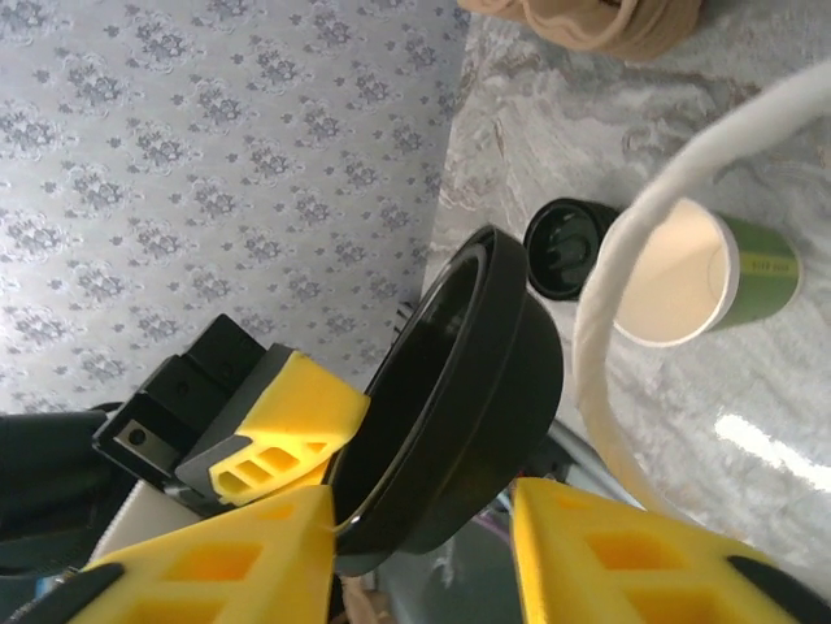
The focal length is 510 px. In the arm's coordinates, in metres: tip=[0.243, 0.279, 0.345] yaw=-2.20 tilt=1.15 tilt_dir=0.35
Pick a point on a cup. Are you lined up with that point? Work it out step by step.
Cup: at (710, 272)
Spot straight below the gripper: (423, 504)
Error right in the image ≈ -0.141 m (as if seen from straight overhead; perspective puts the point's pixel right of the landing spot)
Error up in the image ≈ 0.088 m
Image right, in the arm's axes = (cos(yaw), sin(yaw)) = (cos(-2.20), sin(-2.20)) = (-0.589, -0.808)
Image up, in the arm's axes = (-sin(yaw), cos(yaw)) = (0.808, -0.589)
Move = error right * image right + error up * image up = -0.141 * (-0.589, -0.808) + 0.088 * (0.808, -0.589) = (0.154, 0.062) m
Goal = tip + move = (0.243, 0.279) + (0.154, 0.062) = (0.397, 0.341) m
Distance to move = sqrt(0.154^2 + 0.062^2) = 0.166 m
Lined up (within 0.02 m)? 0.166 >= 0.02, so no
